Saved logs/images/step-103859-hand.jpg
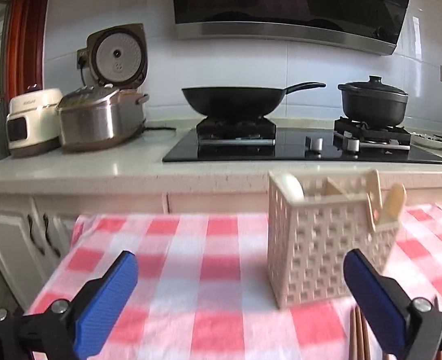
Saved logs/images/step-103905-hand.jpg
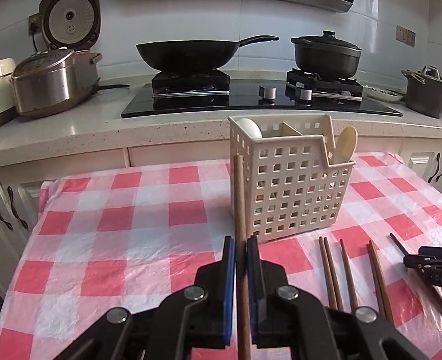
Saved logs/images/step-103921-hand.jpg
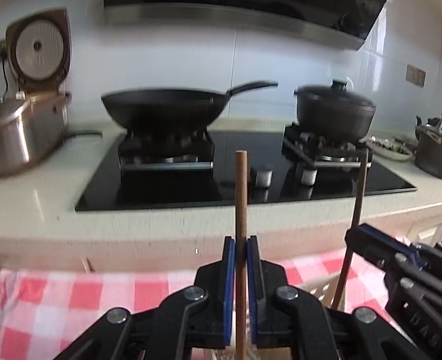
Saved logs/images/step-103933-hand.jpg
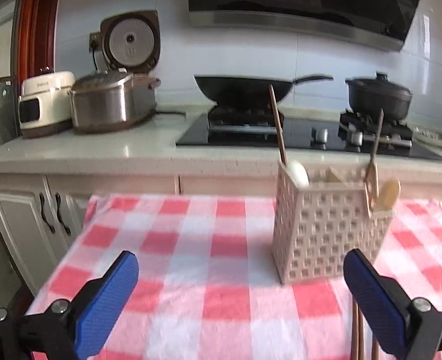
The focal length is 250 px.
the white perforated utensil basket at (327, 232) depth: 26.9 centimetres
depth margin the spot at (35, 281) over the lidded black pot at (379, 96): 13.4 centimetres
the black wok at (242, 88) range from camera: 63.7 centimetres
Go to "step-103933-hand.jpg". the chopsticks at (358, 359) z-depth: 18.6 centimetres
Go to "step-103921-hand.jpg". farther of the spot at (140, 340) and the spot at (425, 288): the spot at (425, 288)
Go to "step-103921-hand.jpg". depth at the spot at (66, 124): 66.1 centimetres
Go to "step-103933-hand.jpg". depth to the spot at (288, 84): 64.7 centimetres
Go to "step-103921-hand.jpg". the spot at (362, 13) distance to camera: 63.1 centimetres
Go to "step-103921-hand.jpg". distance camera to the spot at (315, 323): 6.0 centimetres
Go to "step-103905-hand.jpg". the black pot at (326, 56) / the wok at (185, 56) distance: 42.2 centimetres
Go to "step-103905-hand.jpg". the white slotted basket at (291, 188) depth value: 28.3 centimetres
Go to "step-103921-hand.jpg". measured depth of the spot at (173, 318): 6.6 centimetres
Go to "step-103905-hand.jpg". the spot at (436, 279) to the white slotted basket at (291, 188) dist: 20.6 centimetres
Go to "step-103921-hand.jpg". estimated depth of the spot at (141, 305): 33.7 centimetres
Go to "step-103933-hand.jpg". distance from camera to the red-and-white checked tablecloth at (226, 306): 27.9 centimetres
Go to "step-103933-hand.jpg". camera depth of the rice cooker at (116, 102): 68.8 centimetres
